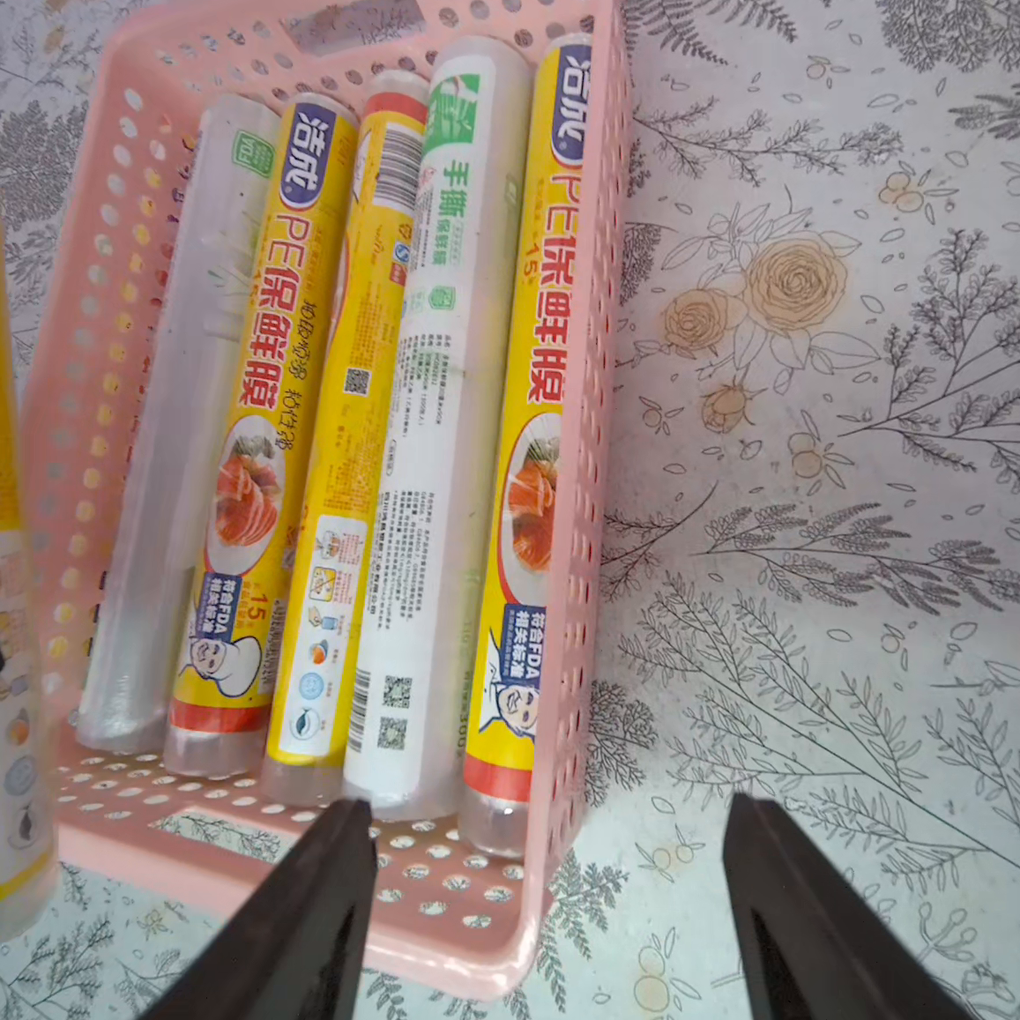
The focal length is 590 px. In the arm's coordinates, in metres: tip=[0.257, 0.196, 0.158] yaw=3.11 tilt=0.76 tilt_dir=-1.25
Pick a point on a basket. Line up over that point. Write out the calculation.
Basket: pixel (258, 40)
Spot straight below the gripper: (663, 737)
Offset right in the picture ≈ -0.169 m
Offset up in the picture ≈ 0.289 m
Picture right, in the arm's axes = (cos(yaw), sin(yaw)) = (cos(3.11), sin(3.11)) = (-1.000, 0.032)
Picture up, in the arm's axes = (-sin(yaw), cos(yaw)) = (-0.032, -1.000)
Move = offset right × picture right + offset up × picture up = -0.169 × (-1.000, 0.032) + 0.289 × (-0.032, -1.000) = (0.160, -0.294) m
Goal = tip + move = (0.257, 0.196) + (0.160, -0.294) = (0.417, -0.098) m
Length of the move = √(0.160² + (-0.294)²) = 0.335 m
Already lined up (within 0.02 m)? 0.335 ≥ 0.02, so no
